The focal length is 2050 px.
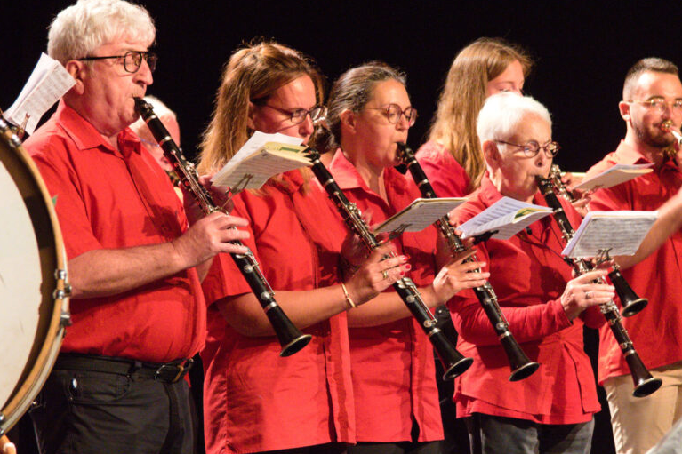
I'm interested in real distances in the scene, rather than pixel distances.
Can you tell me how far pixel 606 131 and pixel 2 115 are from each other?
6689 millimetres

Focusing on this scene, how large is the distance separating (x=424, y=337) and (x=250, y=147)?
1.57 metres

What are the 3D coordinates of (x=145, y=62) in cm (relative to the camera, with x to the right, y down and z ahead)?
(-48, -40, 505)

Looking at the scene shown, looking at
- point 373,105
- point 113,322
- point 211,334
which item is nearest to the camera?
point 113,322

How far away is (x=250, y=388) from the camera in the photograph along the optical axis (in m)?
5.14

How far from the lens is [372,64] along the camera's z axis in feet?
22.7

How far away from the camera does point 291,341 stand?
15.7 ft

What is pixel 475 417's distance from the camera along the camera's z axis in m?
6.14

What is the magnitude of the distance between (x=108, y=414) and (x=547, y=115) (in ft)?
8.93

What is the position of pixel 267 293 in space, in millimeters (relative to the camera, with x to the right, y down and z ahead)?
(-174, 157, 4828)

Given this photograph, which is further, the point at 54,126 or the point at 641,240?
the point at 641,240

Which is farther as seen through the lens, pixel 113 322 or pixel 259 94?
pixel 259 94

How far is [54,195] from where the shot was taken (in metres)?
4.53

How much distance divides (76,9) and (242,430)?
1118 millimetres

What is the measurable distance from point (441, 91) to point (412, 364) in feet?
15.0

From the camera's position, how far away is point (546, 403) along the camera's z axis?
6.05 metres

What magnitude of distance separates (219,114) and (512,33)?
4.81 meters

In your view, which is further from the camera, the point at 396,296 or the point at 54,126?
the point at 396,296

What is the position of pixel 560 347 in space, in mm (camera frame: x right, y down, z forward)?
(675, 372, 6286)

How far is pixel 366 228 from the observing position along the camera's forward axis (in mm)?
5645

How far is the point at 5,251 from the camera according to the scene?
3.53 m

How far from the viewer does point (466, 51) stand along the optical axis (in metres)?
7.72

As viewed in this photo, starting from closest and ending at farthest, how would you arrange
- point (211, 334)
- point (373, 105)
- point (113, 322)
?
point (113, 322) < point (211, 334) < point (373, 105)
